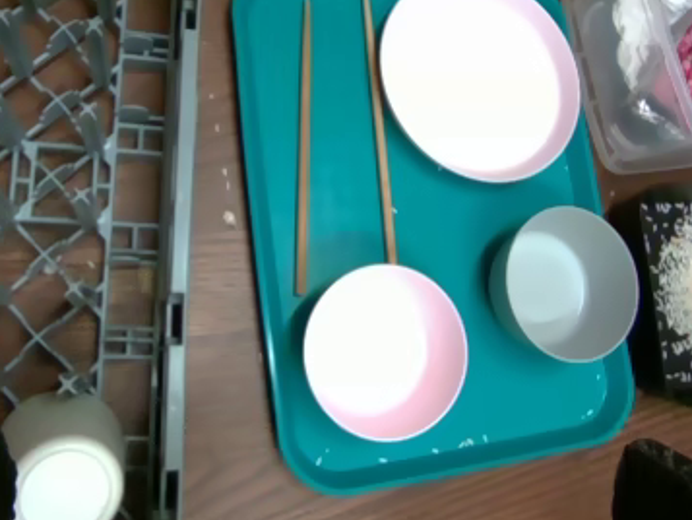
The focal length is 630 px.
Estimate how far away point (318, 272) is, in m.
0.48
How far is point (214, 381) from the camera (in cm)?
44.9
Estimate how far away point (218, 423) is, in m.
0.45
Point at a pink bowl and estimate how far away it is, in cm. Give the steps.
Position in the image: (384, 332)
Edges: (385, 264), (385, 441)
Span in the image = 441 - 264 = 177 px
Real span ≈ 12.0 cm
Distance = focal length · real span / span in the image = 630 · 12.0 / 177 = 42.7 cm
